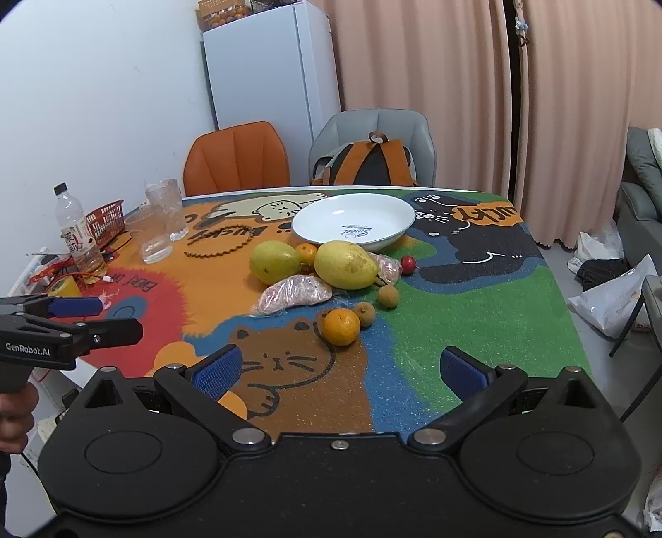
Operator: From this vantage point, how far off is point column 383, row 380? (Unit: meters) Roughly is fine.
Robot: Point column 383, row 380 sits about 0.29 m away.
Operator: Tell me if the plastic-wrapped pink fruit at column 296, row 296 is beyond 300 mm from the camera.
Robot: yes
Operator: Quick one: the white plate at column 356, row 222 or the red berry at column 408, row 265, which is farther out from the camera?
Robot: The white plate lies farther out.
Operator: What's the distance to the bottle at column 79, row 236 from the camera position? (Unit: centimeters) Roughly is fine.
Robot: The depth is 46 cm.
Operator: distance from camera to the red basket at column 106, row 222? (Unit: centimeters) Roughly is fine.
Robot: 69 cm or so.
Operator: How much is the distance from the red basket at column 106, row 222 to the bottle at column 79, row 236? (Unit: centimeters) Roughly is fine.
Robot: Best guess: 27 cm.
